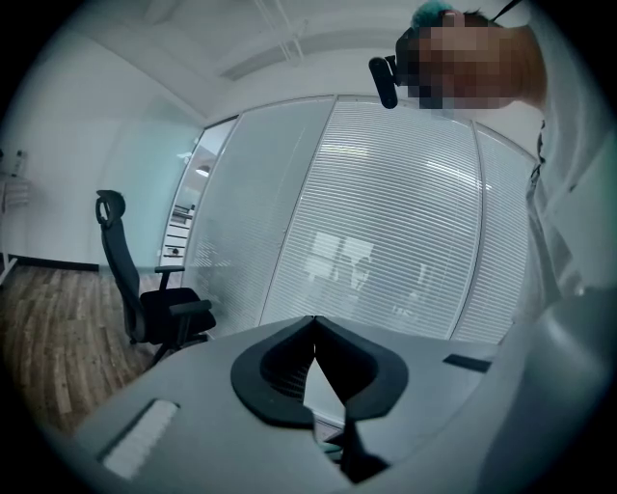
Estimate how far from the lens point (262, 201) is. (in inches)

approximately 39.1 in

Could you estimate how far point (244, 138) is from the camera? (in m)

approximately 1.179 m

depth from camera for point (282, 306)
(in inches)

approximately 33.7 in

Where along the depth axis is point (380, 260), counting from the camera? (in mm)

approximately 701 mm

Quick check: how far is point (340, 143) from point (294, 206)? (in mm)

approximately 536 mm

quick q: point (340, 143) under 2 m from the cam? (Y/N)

Y

